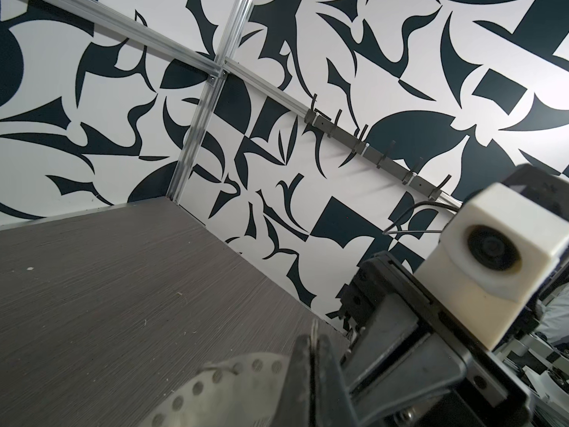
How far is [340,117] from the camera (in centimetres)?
68.4

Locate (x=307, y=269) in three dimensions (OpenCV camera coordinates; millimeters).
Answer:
(77, 164, 807)

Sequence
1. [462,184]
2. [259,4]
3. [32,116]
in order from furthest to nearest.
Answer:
[259,4]
[462,184]
[32,116]

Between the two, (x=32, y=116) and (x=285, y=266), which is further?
(x=285, y=266)

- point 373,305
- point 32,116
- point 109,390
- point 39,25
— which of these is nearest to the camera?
point 373,305

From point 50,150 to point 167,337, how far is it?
425mm

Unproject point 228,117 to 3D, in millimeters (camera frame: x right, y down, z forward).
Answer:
(-172, -285, 819)

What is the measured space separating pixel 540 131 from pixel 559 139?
42 mm

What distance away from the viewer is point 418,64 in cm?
58.8

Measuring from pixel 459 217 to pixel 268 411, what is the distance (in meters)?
0.15

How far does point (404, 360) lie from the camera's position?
4.43 inches

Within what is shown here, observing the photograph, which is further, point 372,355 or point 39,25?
point 39,25

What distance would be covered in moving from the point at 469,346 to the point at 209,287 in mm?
599

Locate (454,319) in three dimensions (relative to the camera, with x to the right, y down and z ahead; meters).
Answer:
(0.094, 0.055, 0.134)

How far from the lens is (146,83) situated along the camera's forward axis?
0.65 metres

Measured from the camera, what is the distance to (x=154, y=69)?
64.4 centimetres

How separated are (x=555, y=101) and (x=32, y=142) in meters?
1.08

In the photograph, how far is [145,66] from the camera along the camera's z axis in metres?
0.62

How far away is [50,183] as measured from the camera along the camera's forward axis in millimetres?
602

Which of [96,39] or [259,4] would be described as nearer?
[96,39]

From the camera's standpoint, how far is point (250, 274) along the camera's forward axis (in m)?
0.76

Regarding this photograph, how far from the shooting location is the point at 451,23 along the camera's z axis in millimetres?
547

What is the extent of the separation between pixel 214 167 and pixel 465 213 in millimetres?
847
